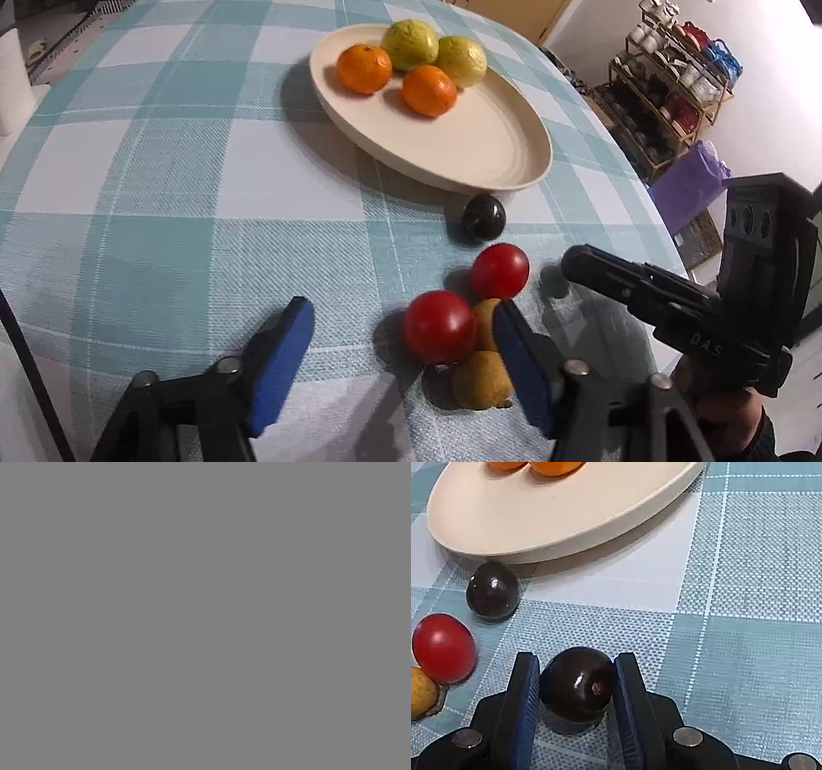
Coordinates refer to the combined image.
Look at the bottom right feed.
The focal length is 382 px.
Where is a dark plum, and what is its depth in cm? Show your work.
Pixel: (493, 591)
Edge pixels: (493, 561), (493, 623)
Span in the image = 623 - 561 = 62 px
True span ~ 2.9 cm
Distance = focal length * true span / span in the image = 382 * 2.9 / 62 = 17.9 cm
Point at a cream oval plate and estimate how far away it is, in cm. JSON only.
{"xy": [494, 523], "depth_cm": 23.3}
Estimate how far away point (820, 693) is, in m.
0.10
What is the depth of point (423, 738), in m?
0.15
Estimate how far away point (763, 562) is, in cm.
14.4
